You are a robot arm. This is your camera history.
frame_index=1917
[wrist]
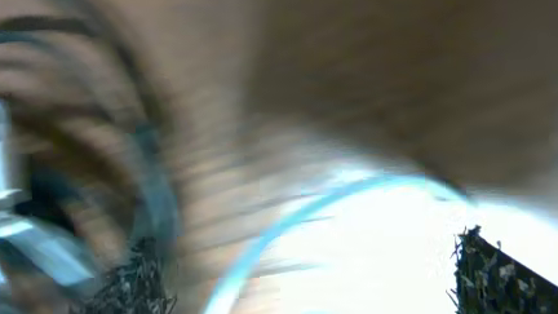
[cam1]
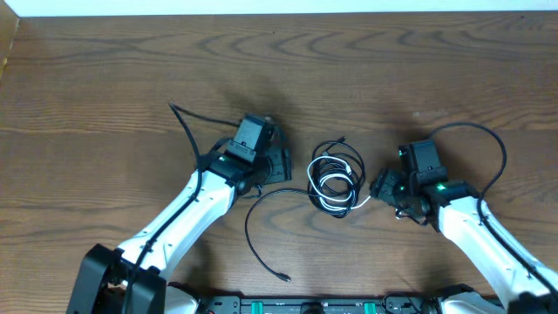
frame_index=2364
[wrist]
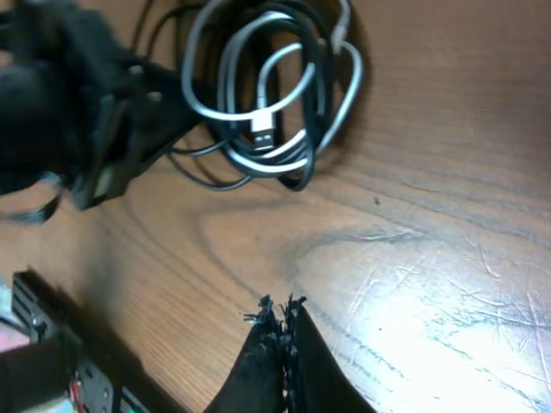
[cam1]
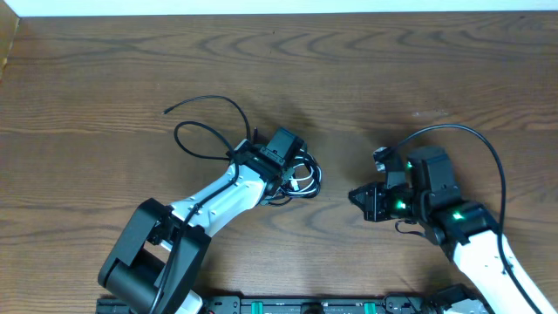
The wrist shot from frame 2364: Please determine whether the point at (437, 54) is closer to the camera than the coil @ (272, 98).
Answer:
Yes
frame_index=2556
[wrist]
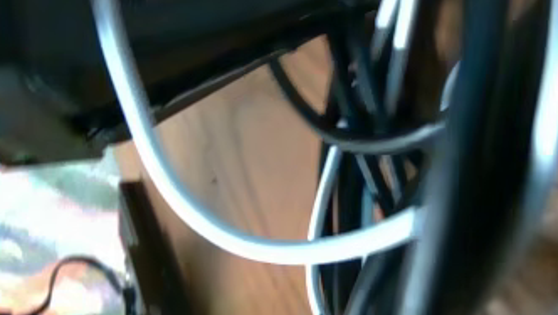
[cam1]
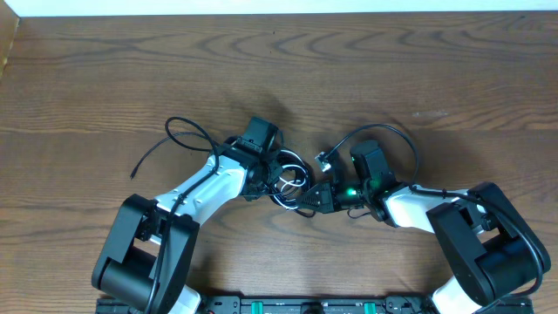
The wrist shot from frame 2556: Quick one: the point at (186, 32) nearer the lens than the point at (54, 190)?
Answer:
Yes
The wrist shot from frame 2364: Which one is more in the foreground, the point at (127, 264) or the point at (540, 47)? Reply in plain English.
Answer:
The point at (540, 47) is closest.
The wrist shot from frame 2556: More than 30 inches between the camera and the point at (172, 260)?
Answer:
No
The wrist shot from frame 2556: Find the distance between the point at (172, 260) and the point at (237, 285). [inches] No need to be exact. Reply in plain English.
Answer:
It's about 6 inches.
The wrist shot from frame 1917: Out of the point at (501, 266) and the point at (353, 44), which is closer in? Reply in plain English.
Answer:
I'd say the point at (501, 266).
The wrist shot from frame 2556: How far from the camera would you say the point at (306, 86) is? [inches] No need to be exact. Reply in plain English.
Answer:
Depth: 8 inches.
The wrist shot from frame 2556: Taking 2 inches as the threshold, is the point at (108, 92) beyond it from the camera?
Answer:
Yes
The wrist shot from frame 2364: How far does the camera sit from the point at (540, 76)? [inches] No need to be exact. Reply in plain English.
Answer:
The point at (540, 76) sits about 6 inches away.
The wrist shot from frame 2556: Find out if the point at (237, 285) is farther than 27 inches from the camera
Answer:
No
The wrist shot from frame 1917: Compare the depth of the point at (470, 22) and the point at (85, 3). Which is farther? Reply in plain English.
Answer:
The point at (85, 3) is deeper.
